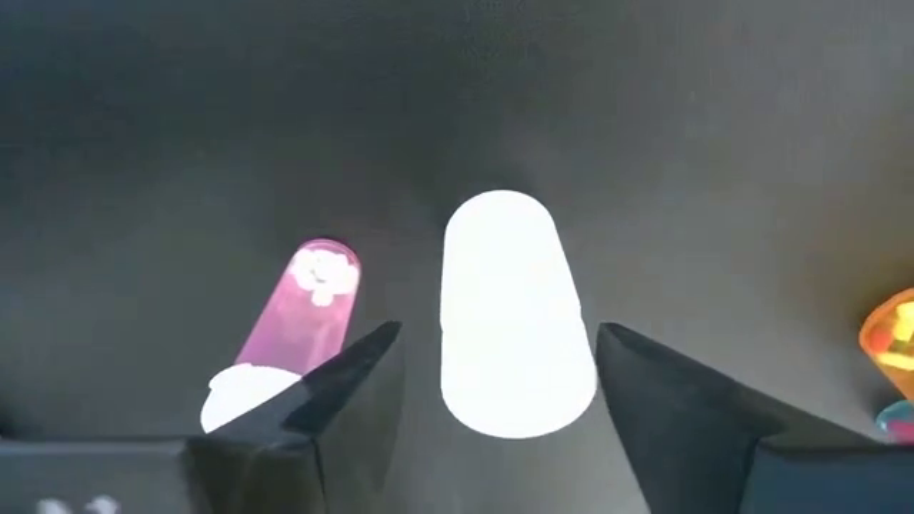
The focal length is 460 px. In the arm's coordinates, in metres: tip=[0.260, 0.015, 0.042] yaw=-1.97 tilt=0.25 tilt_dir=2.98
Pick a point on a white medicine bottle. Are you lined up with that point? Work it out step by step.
White medicine bottle: pixel (510, 329)
Where the gripper would land: (503, 341)
Error right in the picture ≈ -0.001 m
Error up in the picture ≈ 0.015 m
Picture right, in the arm's axes = (cos(yaw), sin(yaw)) = (cos(-1.97), sin(-1.97)) = (-0.389, -0.921)
Picture up, in the arm's axes = (-sin(yaw), cos(yaw)) = (0.921, -0.389)
Move = error right · picture right + error up · picture up = -0.001 · (-0.389, -0.921) + 0.015 · (0.921, -0.389) = (0.014, -0.005) m
Goal = tip + move = (0.260, 0.015) + (0.014, -0.005) = (0.274, 0.010) m
Distance to move = √(0.014² + (-0.005)²) = 0.015 m
Lined up (within 0.02 m)? 0.015 < 0.02, so yes
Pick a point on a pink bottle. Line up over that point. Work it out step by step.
Pink bottle: pixel (299, 321)
Where the gripper would land: (503, 341)
Error right in the picture ≈ -0.051 m
Error up in the picture ≈ -0.003 m
Picture right, in the arm's axes = (cos(yaw), sin(yaw)) = (cos(-1.97), sin(-1.97)) = (-0.389, -0.921)
Picture up, in the arm's axes = (-sin(yaw), cos(yaw)) = (0.921, -0.389)
Move = error right · picture right + error up · picture up = -0.051 · (-0.389, -0.921) + (-0.003) · (0.921, -0.389) = (0.017, 0.048) m
Goal = tip + move = (0.260, 0.015) + (0.017, 0.048) = (0.277, 0.063) m
Distance to move = √(0.017² + 0.048²) = 0.051 m
Lined up to begin with (within 0.02 m)? 0.051 ≥ 0.02, so no
